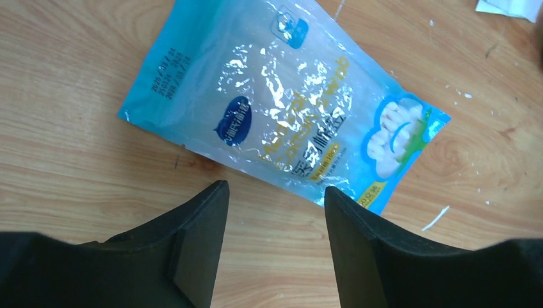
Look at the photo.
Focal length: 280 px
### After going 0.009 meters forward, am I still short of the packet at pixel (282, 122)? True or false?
True.

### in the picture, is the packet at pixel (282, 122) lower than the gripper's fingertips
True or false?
False.

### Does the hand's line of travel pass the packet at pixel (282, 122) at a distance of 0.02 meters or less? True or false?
False.

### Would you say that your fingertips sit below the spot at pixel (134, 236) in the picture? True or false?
False.

